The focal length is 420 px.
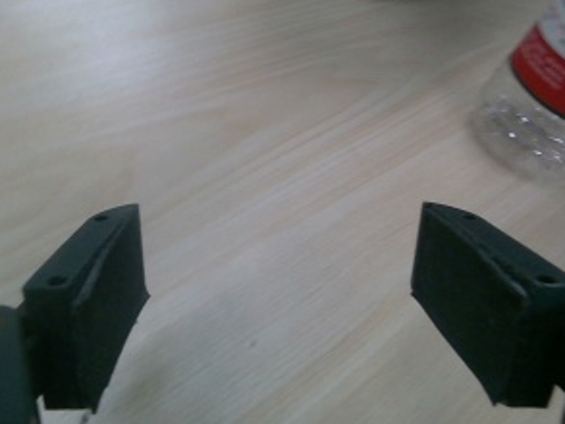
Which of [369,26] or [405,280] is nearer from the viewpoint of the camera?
[405,280]

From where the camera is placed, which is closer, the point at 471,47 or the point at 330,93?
the point at 330,93

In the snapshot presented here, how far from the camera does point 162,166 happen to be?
0.550 feet

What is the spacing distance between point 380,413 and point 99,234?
10.3 cm

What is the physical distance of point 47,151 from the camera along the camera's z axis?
159mm

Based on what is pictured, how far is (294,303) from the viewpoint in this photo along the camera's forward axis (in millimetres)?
148

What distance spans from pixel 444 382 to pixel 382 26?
211mm

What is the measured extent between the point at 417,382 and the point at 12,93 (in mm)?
198

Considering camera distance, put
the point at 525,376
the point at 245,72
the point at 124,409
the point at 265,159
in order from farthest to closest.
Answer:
1. the point at 245,72
2. the point at 265,159
3. the point at 124,409
4. the point at 525,376

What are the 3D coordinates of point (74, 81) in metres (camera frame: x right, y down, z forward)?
(-0.097, -0.061, 0.183)

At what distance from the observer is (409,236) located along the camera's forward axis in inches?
6.91

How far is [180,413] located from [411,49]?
0.23 metres

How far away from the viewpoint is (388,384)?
0.14 metres

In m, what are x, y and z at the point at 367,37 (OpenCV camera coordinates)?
(0.050, -0.105, 0.254)

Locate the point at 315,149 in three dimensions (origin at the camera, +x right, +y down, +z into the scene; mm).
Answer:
(14, -29, 192)

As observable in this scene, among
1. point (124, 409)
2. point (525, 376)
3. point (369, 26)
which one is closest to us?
point (525, 376)

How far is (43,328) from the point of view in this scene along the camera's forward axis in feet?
0.20

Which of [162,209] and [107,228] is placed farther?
[162,209]

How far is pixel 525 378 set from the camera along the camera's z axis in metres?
0.07

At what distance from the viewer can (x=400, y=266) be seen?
166mm

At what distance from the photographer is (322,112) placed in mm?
207

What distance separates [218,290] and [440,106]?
159mm

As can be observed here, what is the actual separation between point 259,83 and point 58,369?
0.17 metres
